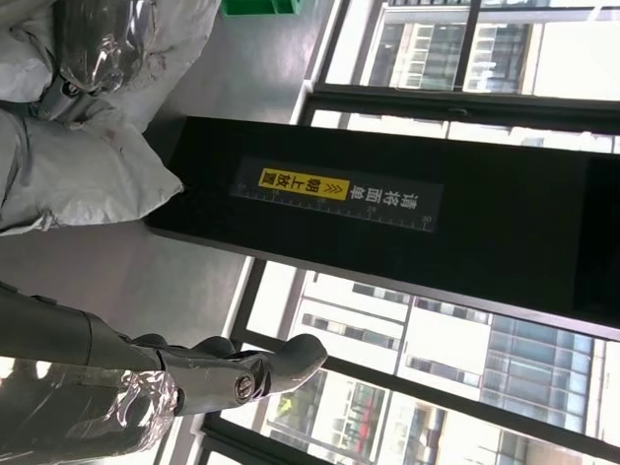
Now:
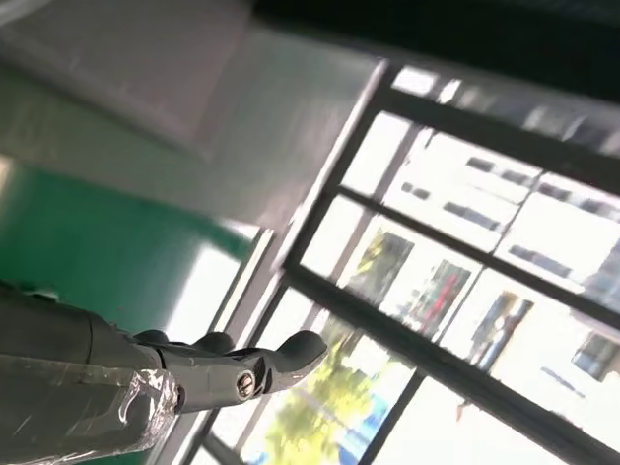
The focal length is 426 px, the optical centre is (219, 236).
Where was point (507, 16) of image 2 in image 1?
[337, 220]
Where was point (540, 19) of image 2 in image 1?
[360, 222]
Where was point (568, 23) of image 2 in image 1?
[378, 224]
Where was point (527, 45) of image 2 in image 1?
[357, 240]
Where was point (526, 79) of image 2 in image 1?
[363, 264]
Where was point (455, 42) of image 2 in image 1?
[308, 240]
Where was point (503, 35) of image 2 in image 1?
[339, 233]
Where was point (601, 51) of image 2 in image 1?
[404, 242]
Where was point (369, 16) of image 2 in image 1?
[239, 223]
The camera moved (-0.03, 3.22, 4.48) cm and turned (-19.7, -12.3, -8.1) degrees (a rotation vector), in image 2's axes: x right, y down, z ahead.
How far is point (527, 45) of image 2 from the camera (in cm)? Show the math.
Same point in image 1: (357, 240)
Lens distortion: small
Without the rotation = (357, 240) rotated by (19.7, 12.3, 8.1) degrees = (488, 111)
Disparity in y = 111 − 45 = 66 px
Pixels from centre = 111 − 236 = -125 px
Depth = (focal length × move down − pixels from centre × move ahead) / disparity = (426 × 3.22 − (-125) × 4.48) / 66 = (1371.72 − (-560)) / 66 = 1931.72 / 66 = 29.3 cm
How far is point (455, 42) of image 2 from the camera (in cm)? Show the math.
Same point in image 1: (308, 240)
Lens distortion: small
Without the rotation = (308, 240) rotated by (19.7, 12.3, 8.1) degrees = (428, 104)
Disparity in y = 104 − 42 = 62 px
Pixels from centre = 104 − 236 = -132 px
Depth = (focal length × move down − pixels from centre × move ahead) / disparity = (426 × 3.22 − (-132) × 4.48) / 62 = (1371.72 − (-591.36)) / 62 = 1963.08 / 62 = 31.7 cm
